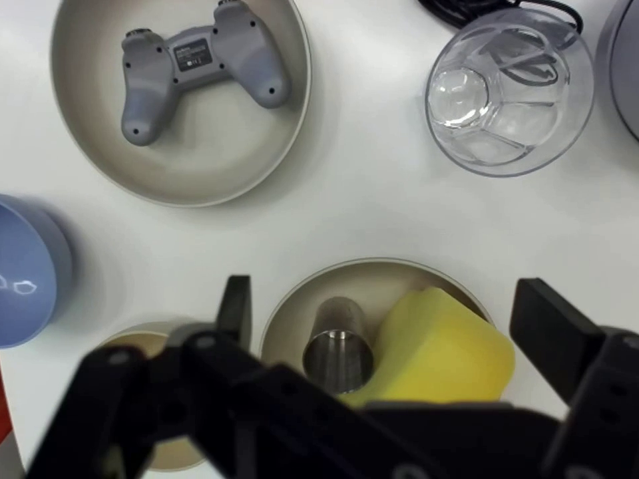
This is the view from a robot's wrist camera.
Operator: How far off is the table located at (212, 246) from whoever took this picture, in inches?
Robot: 19.1 inches
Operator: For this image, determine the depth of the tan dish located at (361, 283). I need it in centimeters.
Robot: 47.2 centimeters
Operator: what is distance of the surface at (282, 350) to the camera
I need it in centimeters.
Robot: 49.0 centimeters
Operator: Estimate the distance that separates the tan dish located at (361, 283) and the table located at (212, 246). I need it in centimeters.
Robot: 15.3 centimeters
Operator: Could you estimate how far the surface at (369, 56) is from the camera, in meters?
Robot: 0.427 meters
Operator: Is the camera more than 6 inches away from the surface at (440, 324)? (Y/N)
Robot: Y
